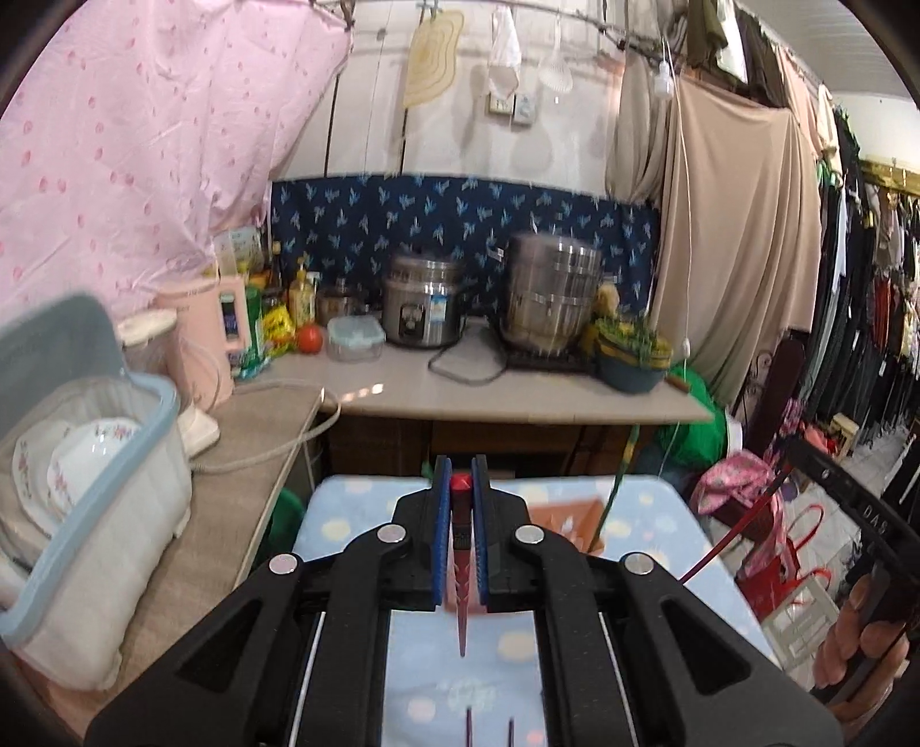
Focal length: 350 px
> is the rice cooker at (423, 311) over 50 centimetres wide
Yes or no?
no
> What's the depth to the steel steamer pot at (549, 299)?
Estimated at 89.2 centimetres.
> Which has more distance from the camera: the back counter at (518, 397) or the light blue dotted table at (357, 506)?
Farther: the back counter
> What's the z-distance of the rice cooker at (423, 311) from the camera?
I'd estimate 95.4 centimetres.
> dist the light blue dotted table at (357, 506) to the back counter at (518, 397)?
Roughly 46.4 centimetres in a straight line.
